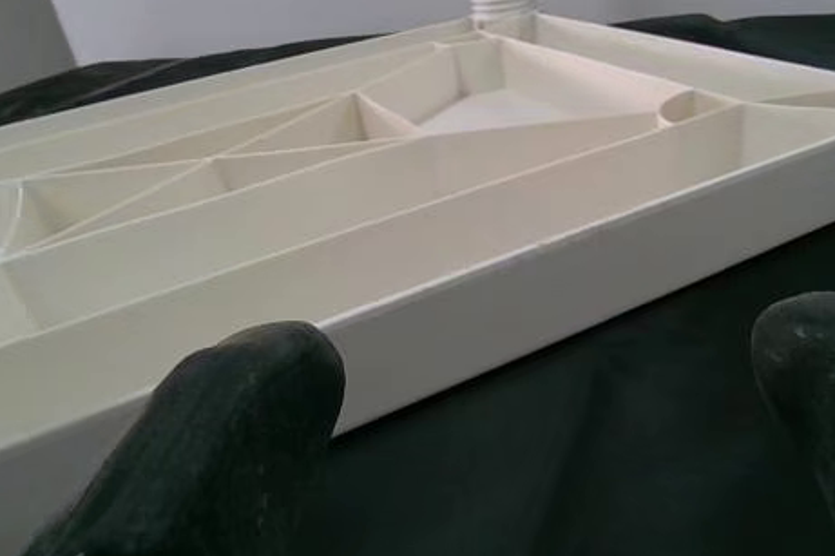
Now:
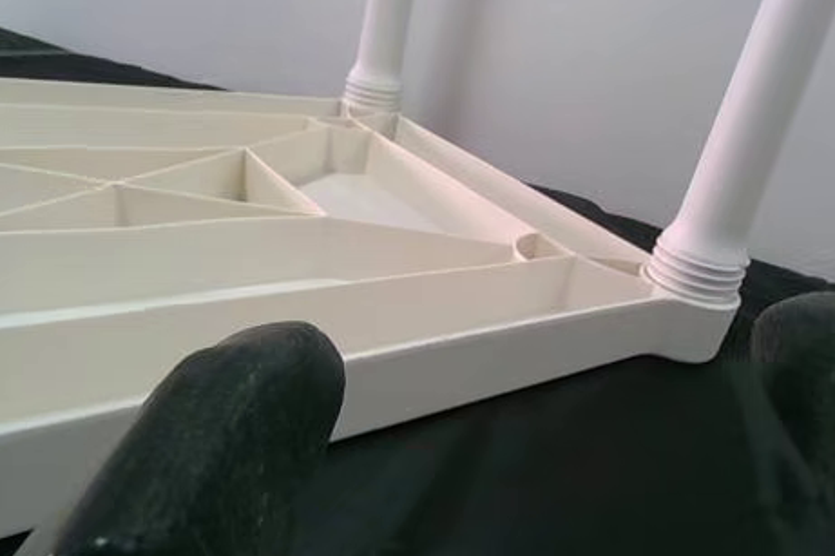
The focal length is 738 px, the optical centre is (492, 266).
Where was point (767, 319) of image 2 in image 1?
on the gripper
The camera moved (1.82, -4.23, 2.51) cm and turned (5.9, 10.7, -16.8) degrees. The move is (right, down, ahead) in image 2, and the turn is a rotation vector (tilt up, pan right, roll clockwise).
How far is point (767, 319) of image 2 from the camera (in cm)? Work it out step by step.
Same point in image 1: it moves with the camera, so can't triangulate
Depth by eye ~ 10.1 cm
